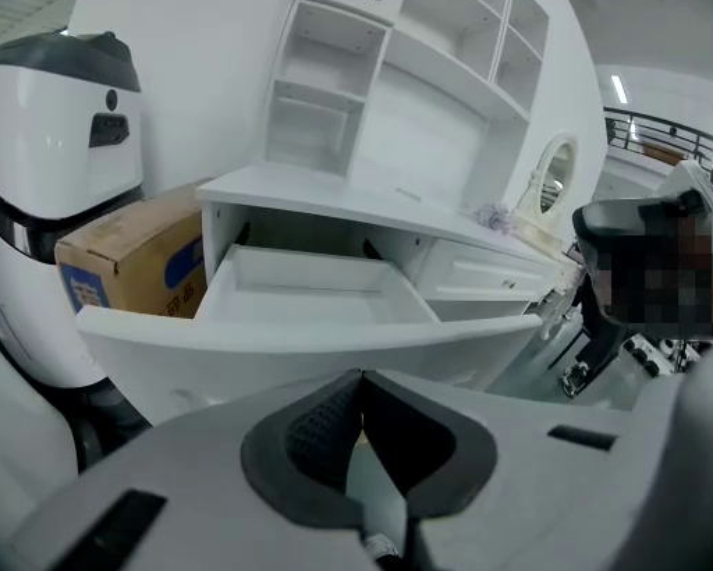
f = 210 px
1. What's the depth of the drawer seen at (x=314, y=301) in this frame, in cm? Answer in a sentence.
The depth is 41.0 centimetres.
2. What's the depth of pixel (x=499, y=128) in this frame, in cm? Answer in a sentence.
The depth is 73.3 centimetres.
3. What's the depth of pixel (x=347, y=227) in this frame, in cm? Answer in a sentence.
The depth is 72.1 centimetres.
4. What's the depth of pixel (x=322, y=431) in this frame, in cm? Answer in a sentence.
The depth is 7.6 centimetres.
5. What's the depth of pixel (x=525, y=243) in this frame, in cm? Answer in a sentence.
The depth is 100.6 centimetres.
